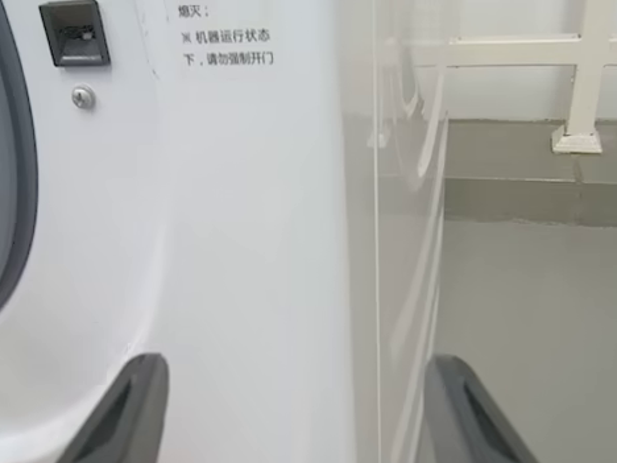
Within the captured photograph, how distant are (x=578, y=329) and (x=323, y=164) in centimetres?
62.3

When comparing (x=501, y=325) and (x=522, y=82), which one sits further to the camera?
(x=522, y=82)

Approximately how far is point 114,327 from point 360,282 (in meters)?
0.118

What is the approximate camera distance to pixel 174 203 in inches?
8.64

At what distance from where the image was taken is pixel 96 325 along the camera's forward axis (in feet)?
0.930

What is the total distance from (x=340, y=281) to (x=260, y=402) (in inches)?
2.81

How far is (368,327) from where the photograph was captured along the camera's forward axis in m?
0.244

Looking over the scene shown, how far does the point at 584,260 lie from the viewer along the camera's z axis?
33.00 inches

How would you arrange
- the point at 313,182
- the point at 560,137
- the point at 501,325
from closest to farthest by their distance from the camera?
the point at 313,182
the point at 501,325
the point at 560,137

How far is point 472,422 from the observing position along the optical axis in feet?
0.266

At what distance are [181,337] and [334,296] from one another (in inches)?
2.67

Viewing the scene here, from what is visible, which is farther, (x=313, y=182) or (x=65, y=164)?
(x=65, y=164)

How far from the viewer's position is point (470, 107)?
1016 millimetres

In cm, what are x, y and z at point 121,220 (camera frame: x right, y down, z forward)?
(-7.3, -0.4, 24.9)

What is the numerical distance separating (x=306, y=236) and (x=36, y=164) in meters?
0.116

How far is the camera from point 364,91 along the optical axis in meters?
0.203

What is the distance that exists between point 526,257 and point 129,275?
27.17 inches

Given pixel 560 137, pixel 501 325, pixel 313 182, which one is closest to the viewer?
pixel 313 182

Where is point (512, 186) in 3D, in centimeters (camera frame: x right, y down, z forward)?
(27.6, -5.9, 90.6)

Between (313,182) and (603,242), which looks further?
(603,242)

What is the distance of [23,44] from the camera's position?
22.3 centimetres

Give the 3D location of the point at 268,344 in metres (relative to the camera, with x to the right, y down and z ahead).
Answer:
(-0.016, 0.043, 0.239)

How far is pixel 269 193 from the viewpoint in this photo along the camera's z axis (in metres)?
0.207
